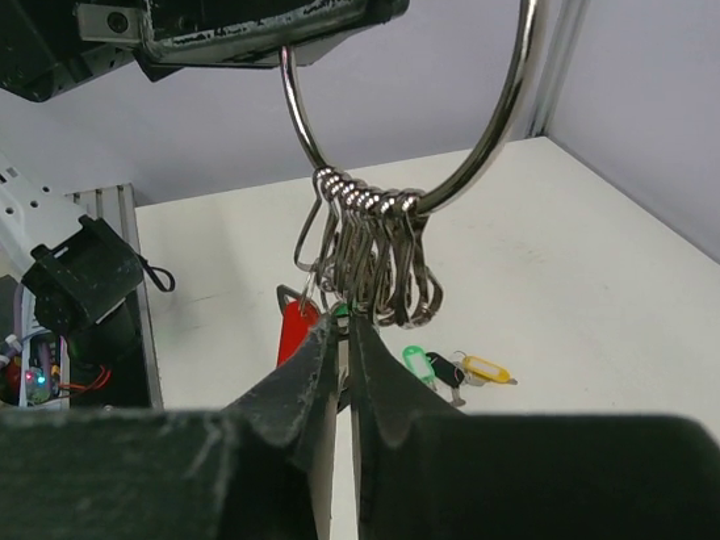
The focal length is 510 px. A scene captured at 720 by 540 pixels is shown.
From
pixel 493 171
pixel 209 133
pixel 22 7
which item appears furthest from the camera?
pixel 493 171

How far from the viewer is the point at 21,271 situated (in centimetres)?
41.0

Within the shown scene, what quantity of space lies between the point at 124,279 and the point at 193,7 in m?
0.348

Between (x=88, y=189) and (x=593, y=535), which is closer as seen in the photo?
(x=593, y=535)

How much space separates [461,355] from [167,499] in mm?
528

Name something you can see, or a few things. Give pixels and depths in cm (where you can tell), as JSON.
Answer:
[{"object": "green key", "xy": [417, 361]}, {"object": "ring", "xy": [514, 87]}, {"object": "red key", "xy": [298, 337]}, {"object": "green-capped key", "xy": [340, 312], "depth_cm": 14.9}]

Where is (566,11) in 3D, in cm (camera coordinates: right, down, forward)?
(33.4, -41.8, 82.1)

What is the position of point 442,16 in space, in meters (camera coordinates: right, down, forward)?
(0.122, -0.378, 0.757)

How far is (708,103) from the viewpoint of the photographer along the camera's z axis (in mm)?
669

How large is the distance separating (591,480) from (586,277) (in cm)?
66.8

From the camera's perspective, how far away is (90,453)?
0.107ft

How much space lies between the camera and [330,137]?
0.823 m

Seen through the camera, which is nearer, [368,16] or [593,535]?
[593,535]

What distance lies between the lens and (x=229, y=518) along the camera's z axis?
3.6cm

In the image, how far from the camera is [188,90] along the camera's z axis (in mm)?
689

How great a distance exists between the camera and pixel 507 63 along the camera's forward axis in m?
0.858

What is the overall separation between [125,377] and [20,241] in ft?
0.542

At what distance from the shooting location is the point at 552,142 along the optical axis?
905 mm
